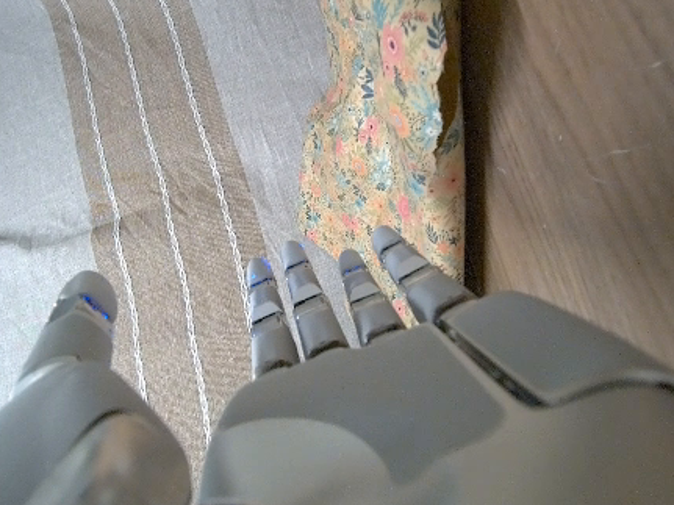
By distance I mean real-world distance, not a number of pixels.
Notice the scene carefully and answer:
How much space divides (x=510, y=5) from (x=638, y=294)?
0.12 metres

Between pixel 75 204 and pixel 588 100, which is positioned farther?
pixel 75 204

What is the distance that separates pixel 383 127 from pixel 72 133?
0.70 meters

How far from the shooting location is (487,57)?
0.20m

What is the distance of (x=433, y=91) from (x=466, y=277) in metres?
0.19

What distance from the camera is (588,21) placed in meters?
0.14

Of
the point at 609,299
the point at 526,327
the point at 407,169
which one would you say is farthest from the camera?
the point at 407,169

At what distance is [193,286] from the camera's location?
0.60 m

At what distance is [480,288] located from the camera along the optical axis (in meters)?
0.30

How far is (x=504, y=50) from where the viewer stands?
189 mm

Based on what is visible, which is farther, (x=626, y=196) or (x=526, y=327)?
(x=626, y=196)

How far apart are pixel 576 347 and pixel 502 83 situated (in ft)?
0.54

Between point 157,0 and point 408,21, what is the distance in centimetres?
77.3

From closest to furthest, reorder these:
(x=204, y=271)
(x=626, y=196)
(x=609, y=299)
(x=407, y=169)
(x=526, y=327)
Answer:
(x=526, y=327) → (x=626, y=196) → (x=609, y=299) → (x=407, y=169) → (x=204, y=271)

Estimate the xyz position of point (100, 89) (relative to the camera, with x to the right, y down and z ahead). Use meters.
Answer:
(-0.505, -0.319, 0.678)

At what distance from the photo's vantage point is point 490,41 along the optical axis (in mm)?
199

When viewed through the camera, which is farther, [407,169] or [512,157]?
[407,169]

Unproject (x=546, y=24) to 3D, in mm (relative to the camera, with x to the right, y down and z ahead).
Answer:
(81, -84, 157)

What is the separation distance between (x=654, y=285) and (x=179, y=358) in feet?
1.97

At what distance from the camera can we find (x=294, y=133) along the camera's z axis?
0.64 meters

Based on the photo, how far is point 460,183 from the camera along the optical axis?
0.752 feet

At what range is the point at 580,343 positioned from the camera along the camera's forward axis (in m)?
0.07

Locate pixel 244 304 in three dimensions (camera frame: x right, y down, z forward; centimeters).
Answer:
(-16.4, 8.3, 58.7)
